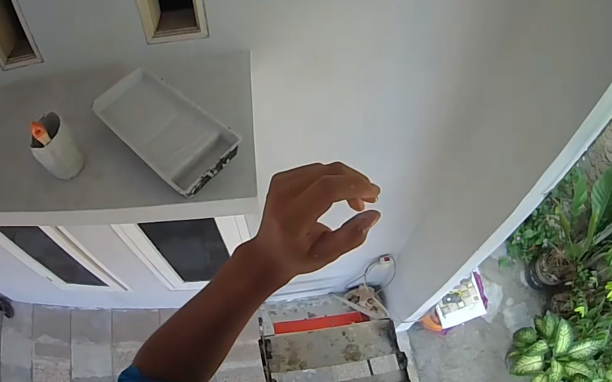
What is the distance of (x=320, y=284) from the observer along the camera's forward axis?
2799 millimetres

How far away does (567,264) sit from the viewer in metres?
2.447

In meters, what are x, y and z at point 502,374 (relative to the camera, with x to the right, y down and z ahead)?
(1.452, 1.506, 2.452)

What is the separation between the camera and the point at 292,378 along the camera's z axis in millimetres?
2441

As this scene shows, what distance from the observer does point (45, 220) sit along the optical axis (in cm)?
70.1

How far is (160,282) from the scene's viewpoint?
2192 mm

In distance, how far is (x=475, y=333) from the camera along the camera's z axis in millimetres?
2588

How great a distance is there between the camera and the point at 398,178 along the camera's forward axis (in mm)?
1507

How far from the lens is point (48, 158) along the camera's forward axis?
0.597 metres

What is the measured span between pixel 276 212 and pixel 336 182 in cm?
5.2

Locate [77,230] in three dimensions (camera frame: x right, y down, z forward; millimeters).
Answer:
(-1090, 230, 1591)

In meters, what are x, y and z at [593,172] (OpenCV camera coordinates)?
(2.318, -0.053, 2.471)

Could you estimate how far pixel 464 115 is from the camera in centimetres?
108.8
